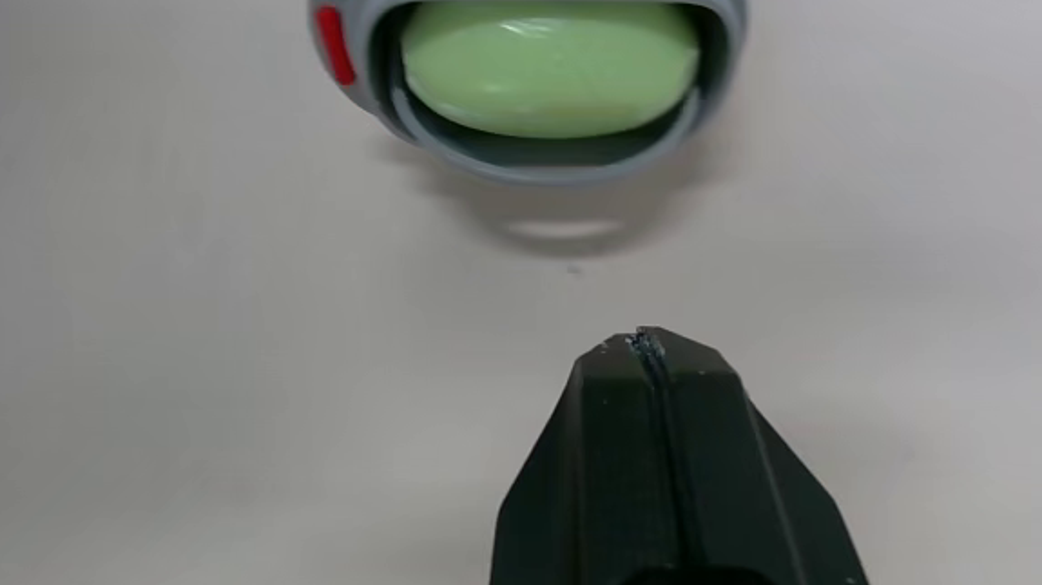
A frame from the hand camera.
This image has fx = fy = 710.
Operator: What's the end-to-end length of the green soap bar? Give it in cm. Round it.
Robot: 4
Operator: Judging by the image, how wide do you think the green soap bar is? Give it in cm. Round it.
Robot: 2
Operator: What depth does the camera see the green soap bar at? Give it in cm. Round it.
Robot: 10
